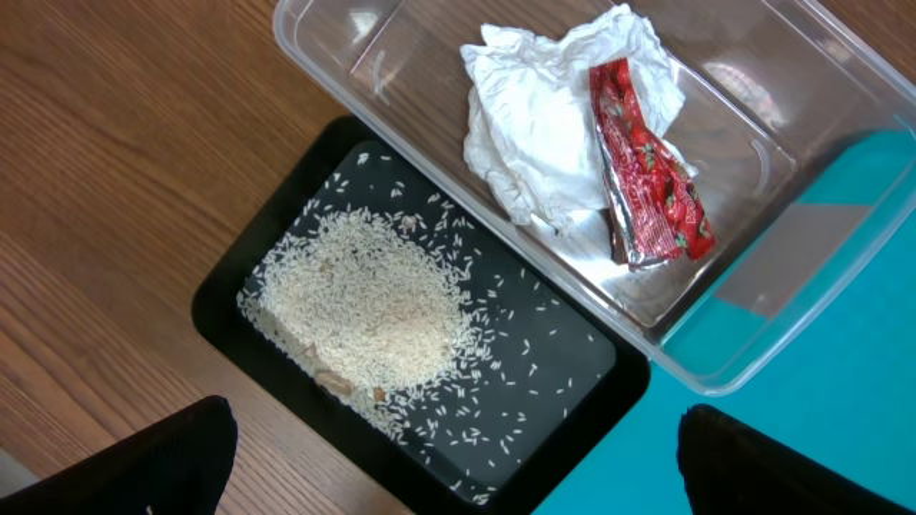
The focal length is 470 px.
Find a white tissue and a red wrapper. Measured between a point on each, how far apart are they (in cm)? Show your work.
White tissue: pixel (533, 155), depth ≈ 30.3 cm
Red wrapper: pixel (663, 229), depth ≈ 29.1 cm
Offset in the image plane ≈ 9.4 cm
Depth offset = 30.3 - 29.1 = 1.2 cm
Straight-line distance = √(offset in the image plane² + depth offset²) = √(9.4² + 1.2²) = 9.5 cm
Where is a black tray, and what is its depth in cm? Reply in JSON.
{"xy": [523, 481], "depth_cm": 34.6}
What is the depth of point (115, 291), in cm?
35.7
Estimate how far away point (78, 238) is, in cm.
35.5
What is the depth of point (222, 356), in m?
0.357
